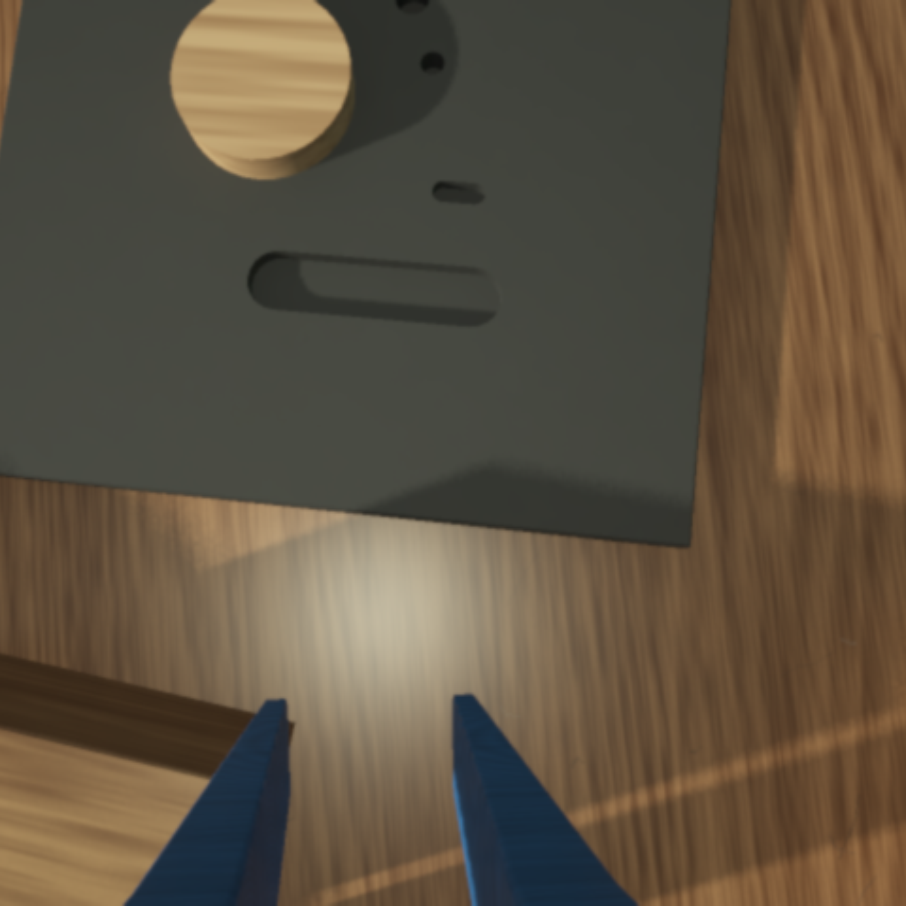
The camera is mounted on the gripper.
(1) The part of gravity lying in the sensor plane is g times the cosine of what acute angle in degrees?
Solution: 83 degrees.
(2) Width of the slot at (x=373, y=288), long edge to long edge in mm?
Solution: 13 mm.
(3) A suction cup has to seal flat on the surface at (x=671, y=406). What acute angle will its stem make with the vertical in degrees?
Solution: 0 degrees.
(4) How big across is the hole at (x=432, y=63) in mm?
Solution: 5 mm.
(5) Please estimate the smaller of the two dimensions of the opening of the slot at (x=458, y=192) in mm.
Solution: 5 mm.
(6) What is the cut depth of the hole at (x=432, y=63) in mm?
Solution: 7 mm.
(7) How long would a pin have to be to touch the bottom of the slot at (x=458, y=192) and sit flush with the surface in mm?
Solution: 4 mm.
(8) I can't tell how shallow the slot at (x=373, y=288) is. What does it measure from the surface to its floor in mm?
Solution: 5 mm.
